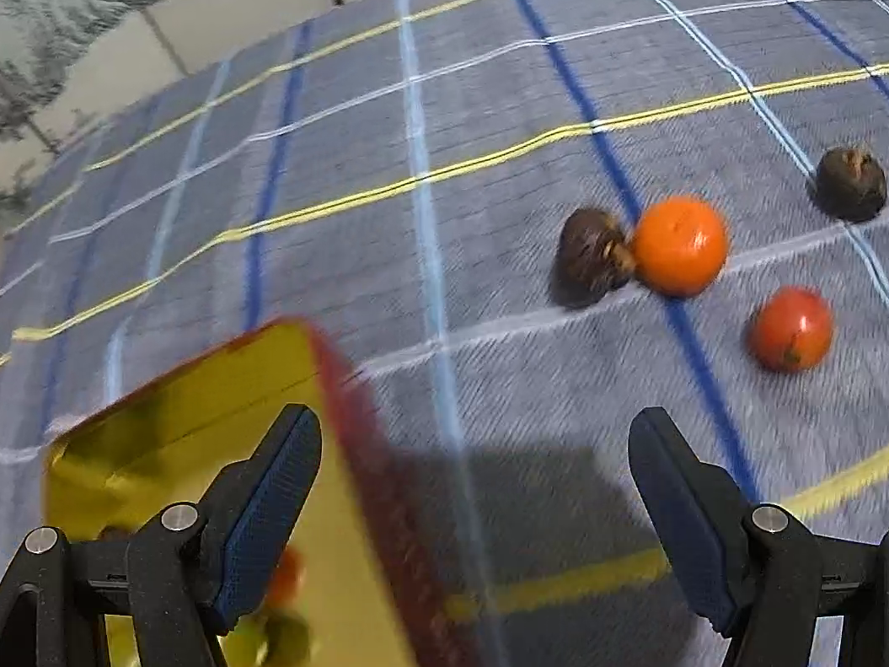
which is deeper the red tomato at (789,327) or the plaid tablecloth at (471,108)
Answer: the plaid tablecloth
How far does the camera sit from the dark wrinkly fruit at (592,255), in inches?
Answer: about 7.7 in
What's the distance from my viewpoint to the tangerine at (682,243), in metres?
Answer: about 0.191 m
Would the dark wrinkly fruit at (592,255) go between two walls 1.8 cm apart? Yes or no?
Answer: no
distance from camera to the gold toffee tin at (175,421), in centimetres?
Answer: about 21.5 cm
